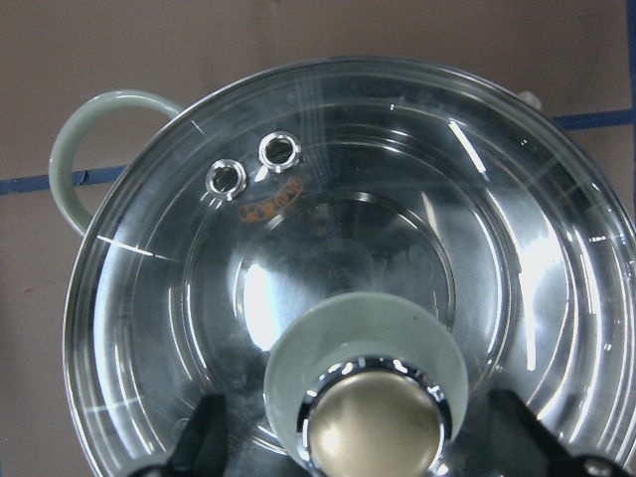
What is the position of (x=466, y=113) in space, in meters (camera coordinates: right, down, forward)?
(0.058, -0.050, 0.187)

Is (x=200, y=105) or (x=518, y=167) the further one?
(x=518, y=167)

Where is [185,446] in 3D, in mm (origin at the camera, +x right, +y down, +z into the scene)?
(-35, 53, 116)

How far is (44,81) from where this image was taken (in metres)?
0.305

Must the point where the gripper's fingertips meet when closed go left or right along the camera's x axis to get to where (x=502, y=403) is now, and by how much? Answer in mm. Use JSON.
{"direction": "right", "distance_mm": 42}

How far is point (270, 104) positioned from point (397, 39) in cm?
15.7

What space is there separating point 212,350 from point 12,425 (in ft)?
0.667

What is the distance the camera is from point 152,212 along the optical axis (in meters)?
0.192

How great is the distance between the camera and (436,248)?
10.19 inches

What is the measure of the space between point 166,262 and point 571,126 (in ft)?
0.895

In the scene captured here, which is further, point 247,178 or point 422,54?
point 422,54

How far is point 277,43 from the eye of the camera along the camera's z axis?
0.303 meters

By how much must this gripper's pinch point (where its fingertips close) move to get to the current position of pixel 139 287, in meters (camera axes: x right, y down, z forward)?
(-0.091, -0.037, 0.041)

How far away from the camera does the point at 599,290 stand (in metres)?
0.193

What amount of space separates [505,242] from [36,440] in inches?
13.67

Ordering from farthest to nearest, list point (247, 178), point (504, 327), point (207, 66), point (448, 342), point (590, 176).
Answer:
point (207, 66) → point (504, 327) → point (247, 178) → point (590, 176) → point (448, 342)

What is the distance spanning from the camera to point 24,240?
1.035 feet

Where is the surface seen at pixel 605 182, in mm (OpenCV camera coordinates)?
(110, -21, 179)

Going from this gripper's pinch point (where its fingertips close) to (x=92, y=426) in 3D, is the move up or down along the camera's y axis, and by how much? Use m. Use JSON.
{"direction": "down", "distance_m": 0.019}

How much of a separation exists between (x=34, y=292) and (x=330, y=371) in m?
0.276

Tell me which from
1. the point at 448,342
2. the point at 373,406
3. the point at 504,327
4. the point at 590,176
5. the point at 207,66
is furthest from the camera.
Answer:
the point at 207,66

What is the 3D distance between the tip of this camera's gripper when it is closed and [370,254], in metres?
0.115

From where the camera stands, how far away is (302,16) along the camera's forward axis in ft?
0.988

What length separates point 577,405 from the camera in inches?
7.85

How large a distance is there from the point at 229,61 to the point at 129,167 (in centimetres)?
15.5

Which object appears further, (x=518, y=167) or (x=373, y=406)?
(x=518, y=167)

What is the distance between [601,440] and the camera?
19.0cm
